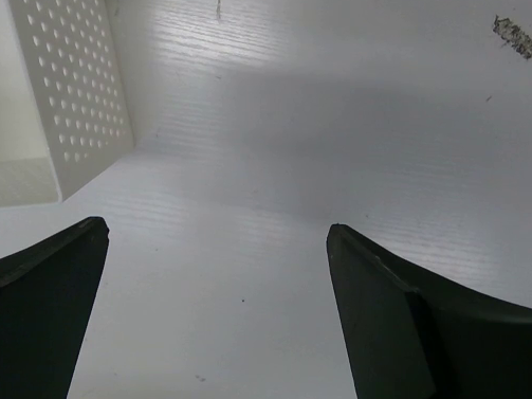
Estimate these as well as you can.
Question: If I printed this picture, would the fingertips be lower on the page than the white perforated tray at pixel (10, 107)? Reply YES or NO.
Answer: YES.

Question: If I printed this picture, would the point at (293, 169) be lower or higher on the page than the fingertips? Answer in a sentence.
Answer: In the picture, the point at (293, 169) appears higher than the fingertips.

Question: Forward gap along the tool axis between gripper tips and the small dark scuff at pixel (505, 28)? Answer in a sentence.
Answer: Counting only the direction the gripper points, the small dark scuff at pixel (505, 28) is ahead of the jaw tips by 139 mm.

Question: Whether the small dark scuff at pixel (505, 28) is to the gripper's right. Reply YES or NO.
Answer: YES

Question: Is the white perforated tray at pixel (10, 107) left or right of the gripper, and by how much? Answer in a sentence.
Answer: Seen from the wrist camera, the white perforated tray is offset from the fingertips by 151 mm to the left.

